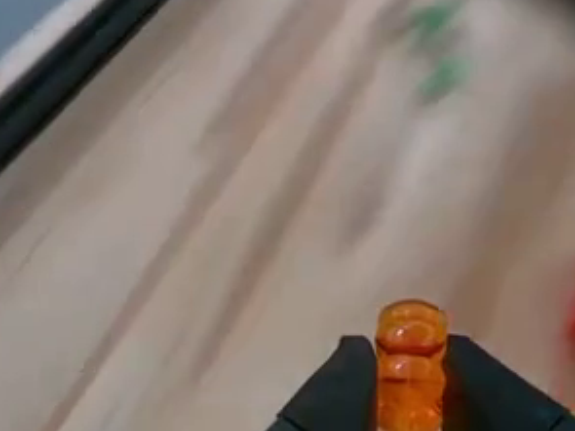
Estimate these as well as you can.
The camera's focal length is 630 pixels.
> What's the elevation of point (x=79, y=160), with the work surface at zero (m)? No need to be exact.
0.00 m
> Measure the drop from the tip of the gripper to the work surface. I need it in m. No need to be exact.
0.21 m
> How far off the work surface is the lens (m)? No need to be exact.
0.31 m
